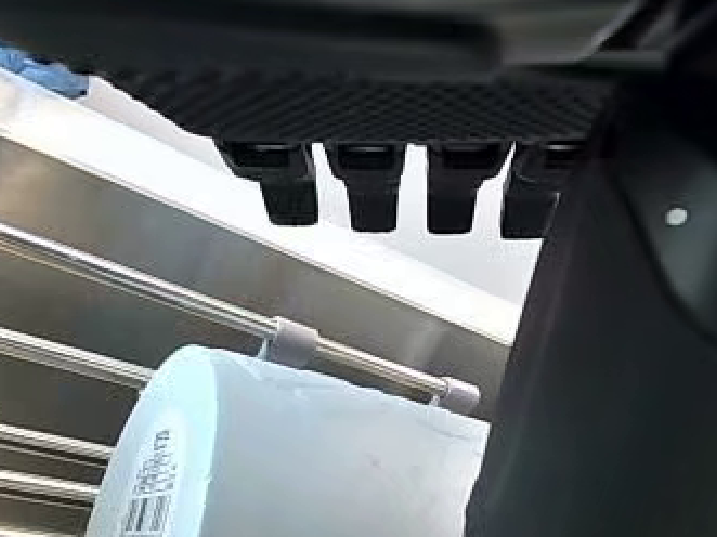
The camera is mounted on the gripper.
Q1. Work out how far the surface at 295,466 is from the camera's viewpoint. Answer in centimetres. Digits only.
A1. 10.7

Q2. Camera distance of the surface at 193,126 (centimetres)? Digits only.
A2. 8.2

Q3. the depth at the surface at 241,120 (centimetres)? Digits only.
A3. 8.0

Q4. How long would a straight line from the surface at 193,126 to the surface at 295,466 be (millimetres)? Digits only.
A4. 56

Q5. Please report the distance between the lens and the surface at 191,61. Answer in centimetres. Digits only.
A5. 6.1

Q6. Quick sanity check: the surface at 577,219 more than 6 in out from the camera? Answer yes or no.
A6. no

